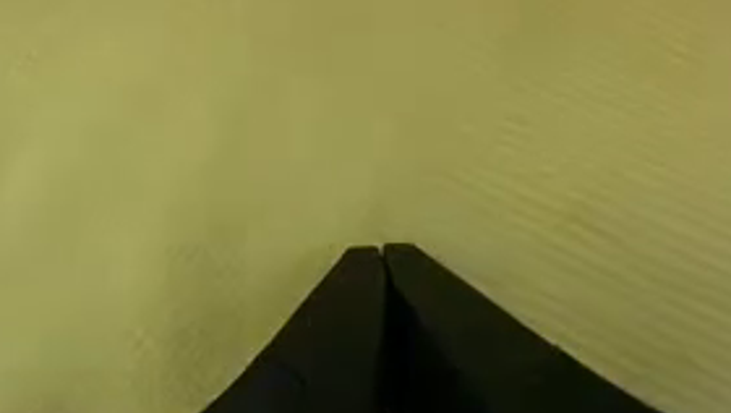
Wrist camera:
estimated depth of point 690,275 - 11.7cm.
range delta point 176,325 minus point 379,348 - 3.5cm.
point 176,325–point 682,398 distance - 6.6cm.
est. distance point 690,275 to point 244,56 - 6.9cm.
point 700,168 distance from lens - 12.1cm.
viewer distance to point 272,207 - 11.8cm.
